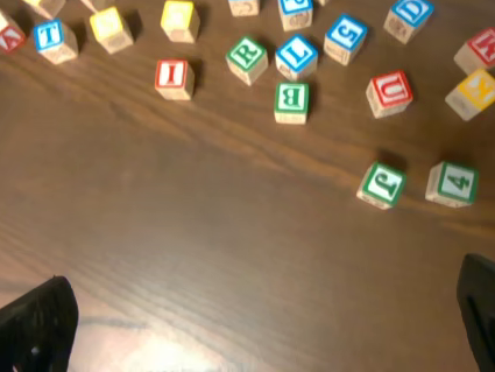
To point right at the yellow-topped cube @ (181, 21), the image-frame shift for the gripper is up.
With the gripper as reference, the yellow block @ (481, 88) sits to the right.
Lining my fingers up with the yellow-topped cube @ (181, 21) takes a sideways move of seventy-six millimetres left.
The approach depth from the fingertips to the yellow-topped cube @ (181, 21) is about three hundred thirty-three millimetres.
